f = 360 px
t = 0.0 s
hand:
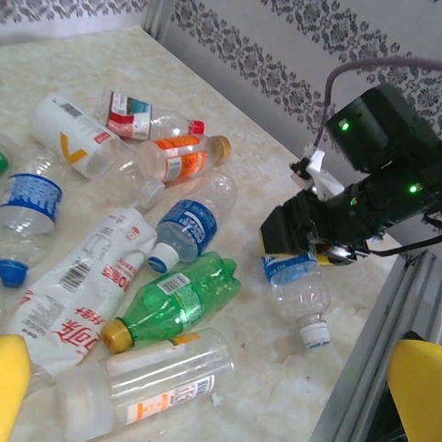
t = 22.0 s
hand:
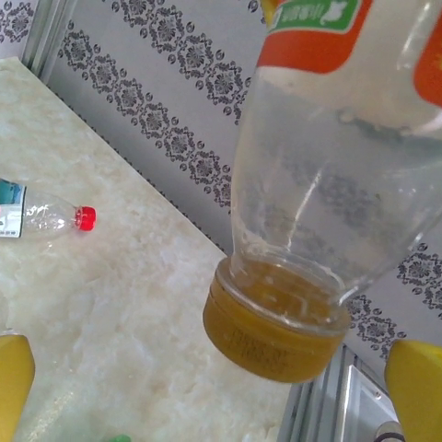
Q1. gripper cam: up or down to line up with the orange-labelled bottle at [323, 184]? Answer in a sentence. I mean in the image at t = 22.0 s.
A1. For the jaws to point directly at the orange-labelled bottle at [323, 184], the camera frame direction is up.

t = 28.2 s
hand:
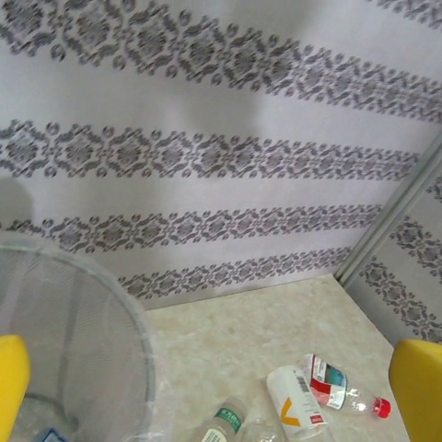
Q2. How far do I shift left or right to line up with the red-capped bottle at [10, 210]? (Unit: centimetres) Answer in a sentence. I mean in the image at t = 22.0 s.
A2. Compared with the fingertips, the red-capped bottle at [10, 210] sits off to the side by 22.5 cm to the left.

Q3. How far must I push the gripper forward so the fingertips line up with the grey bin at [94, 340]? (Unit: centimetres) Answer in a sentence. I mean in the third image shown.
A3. The grey bin at [94, 340] lies ahead of the gripper tips, along the gripper axis, by 22.1 cm.

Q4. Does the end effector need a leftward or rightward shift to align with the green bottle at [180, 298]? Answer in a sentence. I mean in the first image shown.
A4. Aligning the TCP with the green bottle at [180, 298] requires a shift to the left.

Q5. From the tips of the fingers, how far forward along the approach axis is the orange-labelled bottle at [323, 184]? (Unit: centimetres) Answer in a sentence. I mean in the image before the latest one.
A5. The fingertips would draw even with the orange-labelled bottle at [323, 184] after a forward move of 0.9 cm.

